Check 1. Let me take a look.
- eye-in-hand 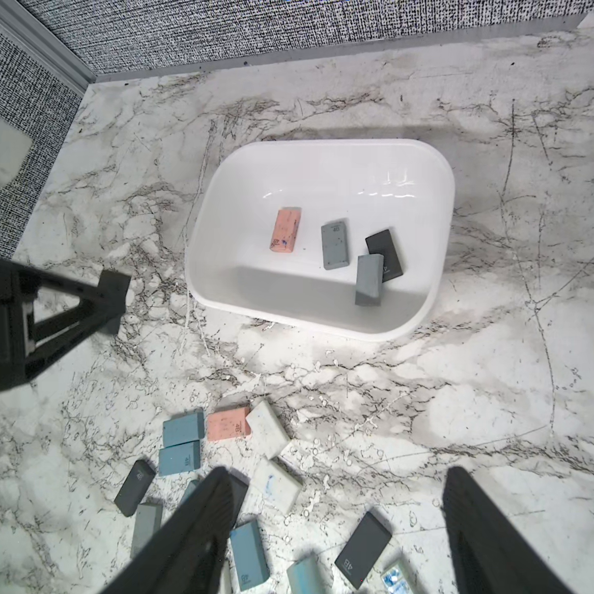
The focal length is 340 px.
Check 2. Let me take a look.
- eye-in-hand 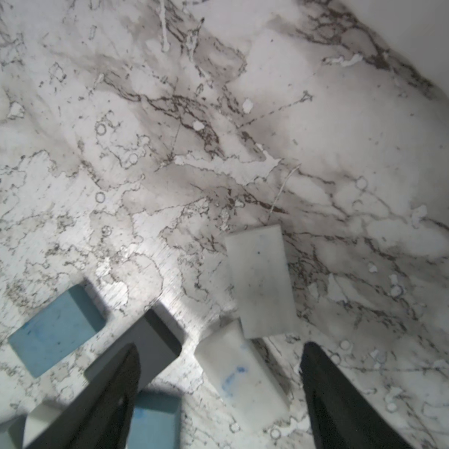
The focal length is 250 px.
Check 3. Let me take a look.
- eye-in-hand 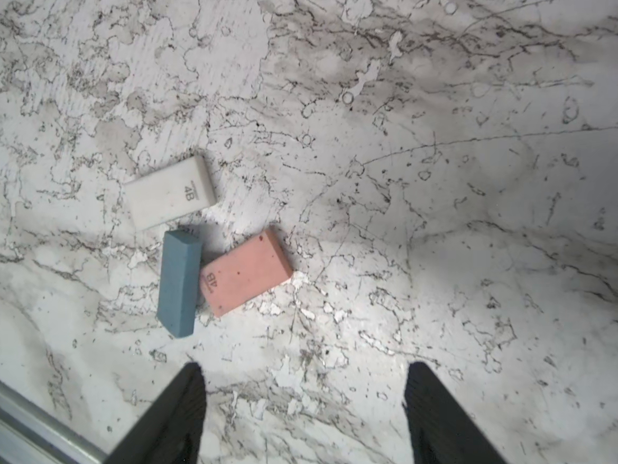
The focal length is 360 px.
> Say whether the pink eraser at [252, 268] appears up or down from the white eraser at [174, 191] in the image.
down
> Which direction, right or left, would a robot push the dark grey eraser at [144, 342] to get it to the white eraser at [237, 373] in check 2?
right
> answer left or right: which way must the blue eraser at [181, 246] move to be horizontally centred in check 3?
right
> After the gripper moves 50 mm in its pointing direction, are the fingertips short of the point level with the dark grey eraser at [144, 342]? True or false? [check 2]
False.
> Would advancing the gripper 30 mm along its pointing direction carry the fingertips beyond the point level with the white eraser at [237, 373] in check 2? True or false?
True.
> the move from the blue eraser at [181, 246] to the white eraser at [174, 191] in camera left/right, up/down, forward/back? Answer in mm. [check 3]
left by 6, then up by 25, then forward by 7
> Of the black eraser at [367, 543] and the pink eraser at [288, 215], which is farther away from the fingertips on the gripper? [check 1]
pink eraser
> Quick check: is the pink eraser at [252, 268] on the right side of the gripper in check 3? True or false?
False.
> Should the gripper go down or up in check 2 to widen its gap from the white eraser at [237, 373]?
up
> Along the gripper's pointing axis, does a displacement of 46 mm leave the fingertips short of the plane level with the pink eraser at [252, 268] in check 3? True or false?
True.
